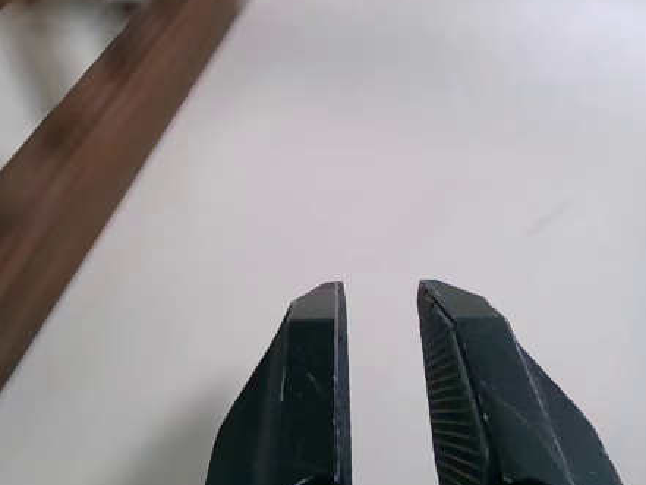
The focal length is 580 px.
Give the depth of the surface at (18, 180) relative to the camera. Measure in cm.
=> I'd estimate 15.4 cm.
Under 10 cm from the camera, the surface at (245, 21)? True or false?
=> false
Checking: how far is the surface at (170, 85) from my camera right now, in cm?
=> The surface at (170, 85) sits about 20.1 cm away.
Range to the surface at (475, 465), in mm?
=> The camera is 63 mm from the surface at (475, 465).
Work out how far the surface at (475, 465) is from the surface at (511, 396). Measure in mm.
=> ~9 mm
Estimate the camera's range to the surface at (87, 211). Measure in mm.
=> It's 162 mm away.
